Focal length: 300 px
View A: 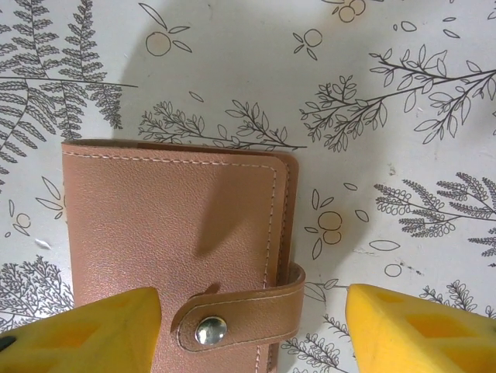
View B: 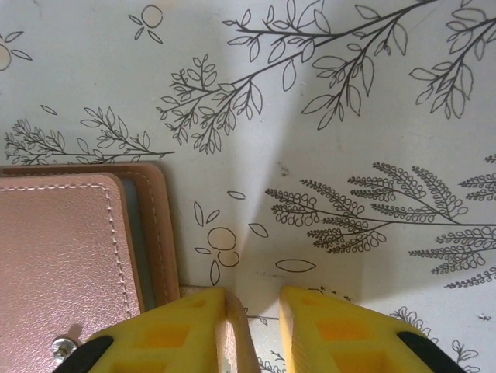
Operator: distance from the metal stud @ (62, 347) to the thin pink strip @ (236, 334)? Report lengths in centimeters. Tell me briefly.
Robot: Looks like 5.3 cm.
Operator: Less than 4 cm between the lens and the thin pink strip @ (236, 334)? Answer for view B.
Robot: no
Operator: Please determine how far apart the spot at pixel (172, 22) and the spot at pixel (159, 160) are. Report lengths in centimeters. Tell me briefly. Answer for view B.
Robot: Looks like 3.7 cm.
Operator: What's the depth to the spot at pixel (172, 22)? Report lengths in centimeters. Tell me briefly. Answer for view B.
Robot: Roughly 7.9 cm.
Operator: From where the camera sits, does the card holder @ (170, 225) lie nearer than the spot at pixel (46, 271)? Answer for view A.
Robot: yes
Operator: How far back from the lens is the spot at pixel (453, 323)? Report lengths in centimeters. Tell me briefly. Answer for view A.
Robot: Close to 6.8 cm.
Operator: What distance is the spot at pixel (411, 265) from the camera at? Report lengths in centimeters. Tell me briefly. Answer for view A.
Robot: It's 11.6 cm away.
